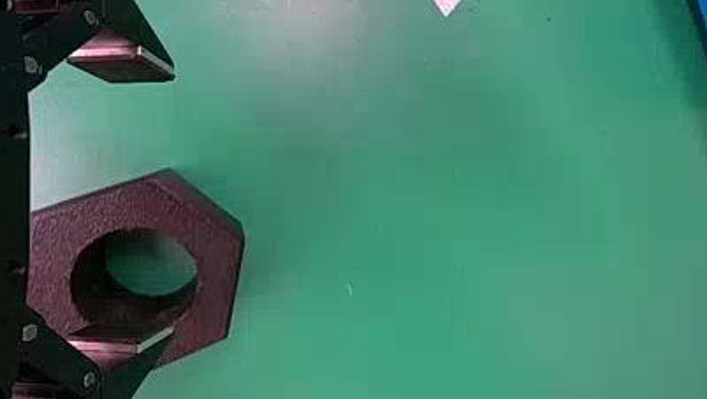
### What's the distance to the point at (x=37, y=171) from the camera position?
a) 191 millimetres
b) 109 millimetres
a

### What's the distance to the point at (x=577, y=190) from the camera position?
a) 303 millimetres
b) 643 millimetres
a

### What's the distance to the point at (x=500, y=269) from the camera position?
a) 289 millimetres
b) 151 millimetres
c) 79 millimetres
a

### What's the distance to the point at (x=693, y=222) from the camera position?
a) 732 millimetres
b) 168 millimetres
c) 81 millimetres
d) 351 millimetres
d

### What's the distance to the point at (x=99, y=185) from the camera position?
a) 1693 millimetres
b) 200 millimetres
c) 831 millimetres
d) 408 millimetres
b

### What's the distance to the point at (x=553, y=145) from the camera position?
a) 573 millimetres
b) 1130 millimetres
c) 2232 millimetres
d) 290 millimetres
d

